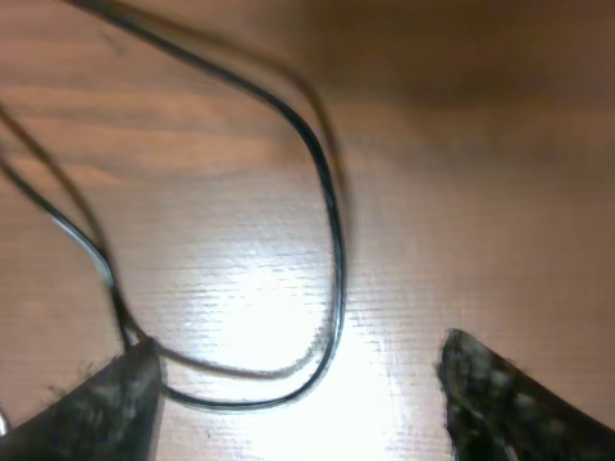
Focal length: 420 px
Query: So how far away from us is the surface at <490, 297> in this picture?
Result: 16.5 cm
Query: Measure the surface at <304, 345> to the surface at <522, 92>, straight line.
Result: 12.7 cm
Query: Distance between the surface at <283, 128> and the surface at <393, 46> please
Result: 4.8 cm
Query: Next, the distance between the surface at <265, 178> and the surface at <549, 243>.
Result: 10.9 cm
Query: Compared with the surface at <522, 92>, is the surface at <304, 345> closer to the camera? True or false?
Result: false
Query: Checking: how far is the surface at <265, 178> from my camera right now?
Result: 16.0 cm
